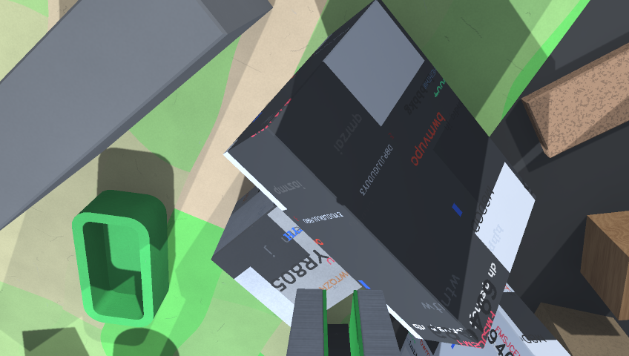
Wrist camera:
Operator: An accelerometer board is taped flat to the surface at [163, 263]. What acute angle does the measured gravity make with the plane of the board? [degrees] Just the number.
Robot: 0
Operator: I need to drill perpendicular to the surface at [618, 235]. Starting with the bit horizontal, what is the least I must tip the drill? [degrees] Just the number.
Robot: 0
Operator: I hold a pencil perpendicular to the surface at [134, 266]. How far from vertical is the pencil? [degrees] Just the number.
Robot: 0
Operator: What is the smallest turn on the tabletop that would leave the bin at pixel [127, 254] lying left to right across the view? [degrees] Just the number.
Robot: 83
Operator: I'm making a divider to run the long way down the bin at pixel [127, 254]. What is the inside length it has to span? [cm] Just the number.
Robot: 6
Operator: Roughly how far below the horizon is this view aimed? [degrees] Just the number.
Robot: 64
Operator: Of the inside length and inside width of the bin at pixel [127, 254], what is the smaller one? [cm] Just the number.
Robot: 3
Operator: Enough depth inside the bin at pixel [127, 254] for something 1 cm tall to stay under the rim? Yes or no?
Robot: yes
